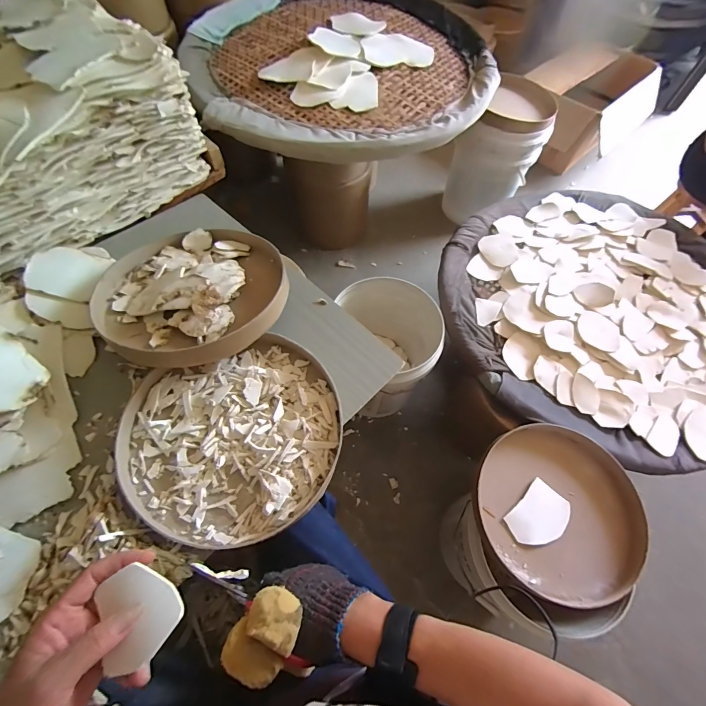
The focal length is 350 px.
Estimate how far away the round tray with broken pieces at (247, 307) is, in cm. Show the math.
Endpoints: (92, 323), (286, 276)
True size ~ 33.8 cm
Apparent size = sqrt((286 - 92)**2 + (323 - 276)**2) = 200 px
Distance = focal length * true size / apparent size = 350 * 33.8 / 200 = 59.1 cm
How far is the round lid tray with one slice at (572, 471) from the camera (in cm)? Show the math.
Endpoints: (560, 426), (560, 605)
True size ~ 33.1 cm
Apparent size = 605 - 426 = 179 px
Distance = focal length * true size / apparent size = 350 * 33.1 / 179 = 64.7 cm
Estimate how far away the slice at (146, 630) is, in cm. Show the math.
Endpoints: (133, 562), (133, 672)
True size ~ 8.5 cm
Apparent size = 672 - 562 = 110 px
Distance = focal length * true size / apparent size = 350 * 8.5 / 110 = 27.0 cm
